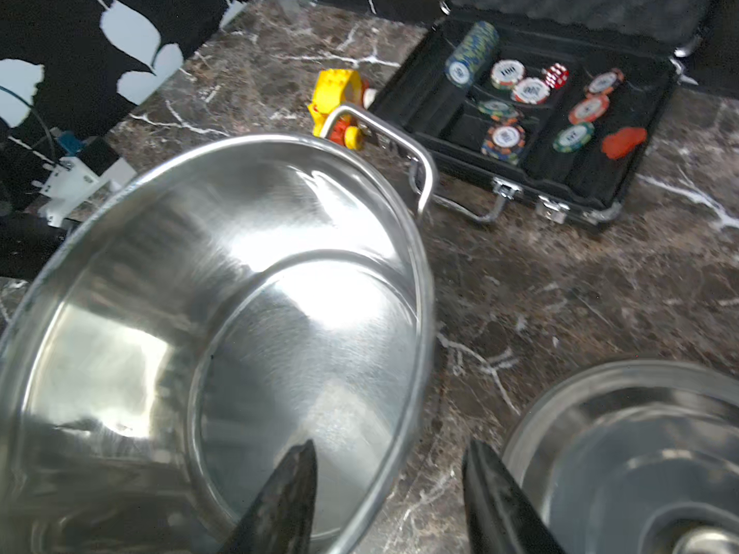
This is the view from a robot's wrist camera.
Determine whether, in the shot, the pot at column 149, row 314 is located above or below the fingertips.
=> above
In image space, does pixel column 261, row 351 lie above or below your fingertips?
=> above
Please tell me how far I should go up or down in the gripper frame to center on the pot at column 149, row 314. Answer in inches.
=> down by 3.5 in
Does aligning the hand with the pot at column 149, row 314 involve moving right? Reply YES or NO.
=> NO
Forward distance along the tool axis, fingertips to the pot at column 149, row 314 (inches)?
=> around 7.2 in
